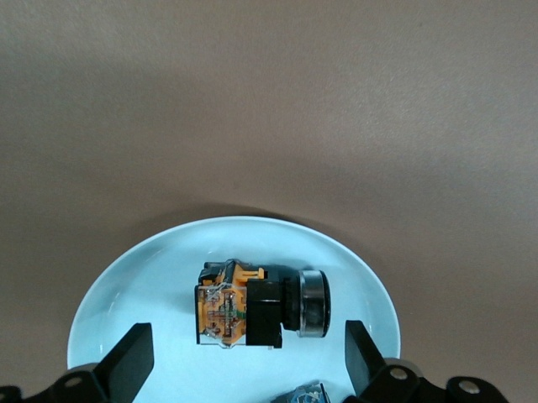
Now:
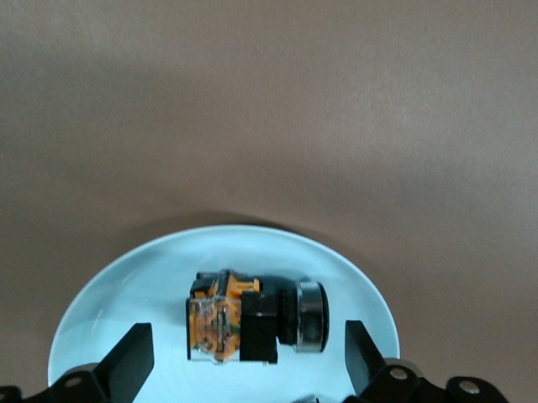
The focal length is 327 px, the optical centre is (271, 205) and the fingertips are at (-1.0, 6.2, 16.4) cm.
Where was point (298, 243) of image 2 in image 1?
[300, 233]
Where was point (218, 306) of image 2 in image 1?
[225, 292]
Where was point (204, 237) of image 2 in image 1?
[211, 228]
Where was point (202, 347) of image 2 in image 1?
[210, 332]
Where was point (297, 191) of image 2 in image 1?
[299, 184]
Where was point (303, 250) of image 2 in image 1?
[305, 240]
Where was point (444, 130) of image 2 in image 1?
[441, 122]
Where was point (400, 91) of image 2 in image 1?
[397, 86]
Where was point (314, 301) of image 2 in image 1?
[317, 288]
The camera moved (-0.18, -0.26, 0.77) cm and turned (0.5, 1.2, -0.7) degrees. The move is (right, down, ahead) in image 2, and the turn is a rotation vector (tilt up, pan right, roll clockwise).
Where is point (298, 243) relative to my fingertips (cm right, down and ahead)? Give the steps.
In image 1: (300, 233)
Lens distortion: small
Without the rotation = (300, 233) rotated by (-0.5, -1.2, 0.7) degrees = (293, 236)
Shift in y = 236 - 243 = -7 px, too small to triangulate
Depth ≈ 16.3 cm
Right of the camera = (x - centre x) * depth / focal length = (298 - 271) * 16.3 / 327 = 1.3 cm
Down from the camera = (y - centre y) * depth / focal length = (243 - 205) * 16.3 / 327 = 1.9 cm
Offset = (right, down, depth) - fingertips = (1.3, 1.9, 16.3) - (-1.0, 6.2, 16.4) = (2.3, -4.3, -0.1) cm
Between the fingers? no
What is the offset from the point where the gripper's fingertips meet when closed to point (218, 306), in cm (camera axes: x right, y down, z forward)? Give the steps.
In image 1: (225, 292)
Lens distortion: small
Without the rotation = (225, 292) rotated by (-0.5, -1.2, 0.7) degrees = (217, 295)
Shift in y = 295 - 306 = -11 px
Pixels from centre = 295 - 205 = 90 px
Depth = (focal length * move down - pixels from centre * move ahead) / shift = (327 * (-0.26) - 90 * 0.77) / (-11) = (-85.02 - 69.3) / (-11) = -154.32 / (-11) = 14.0 cm
Right of the camera = (x - centre x) * depth / focal length = (218 - 271) * 14.0 / 327 = -2.3 cm
Down from the camera = (y - centre y) * depth / focal length = (306 - 205) * 14.0 / 327 = 4.3 cm
Offset = (right, down, depth) - fingertips = (-2.3, 4.3, 14.0) - (-1.0, 6.2, 16.4) = (-1.3, -1.9, -2.4) cm
Between the fingers? no
